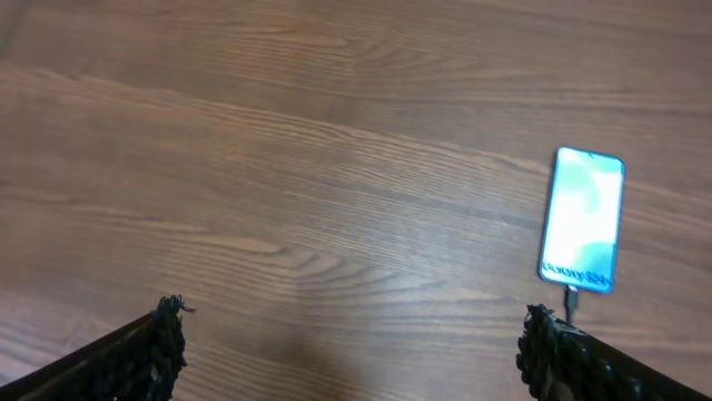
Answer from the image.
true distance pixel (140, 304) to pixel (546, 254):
460 millimeters.
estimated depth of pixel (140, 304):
410 millimeters.
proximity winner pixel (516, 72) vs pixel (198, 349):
Pixel (198, 349).
